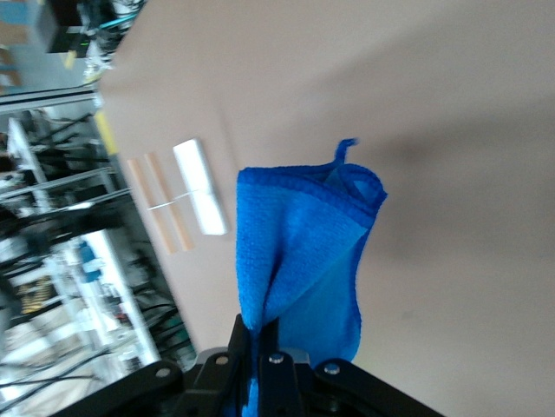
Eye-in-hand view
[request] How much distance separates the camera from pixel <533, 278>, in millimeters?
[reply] Around 361 mm.
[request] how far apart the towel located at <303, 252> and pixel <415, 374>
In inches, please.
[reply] Estimated: 19.5 in.
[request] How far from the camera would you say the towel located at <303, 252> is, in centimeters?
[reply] Roughly 15.7 cm.
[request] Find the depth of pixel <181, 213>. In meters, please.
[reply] Maybe 0.984 m.
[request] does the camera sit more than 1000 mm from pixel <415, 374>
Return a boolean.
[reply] false
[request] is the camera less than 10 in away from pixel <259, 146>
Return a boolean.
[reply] false
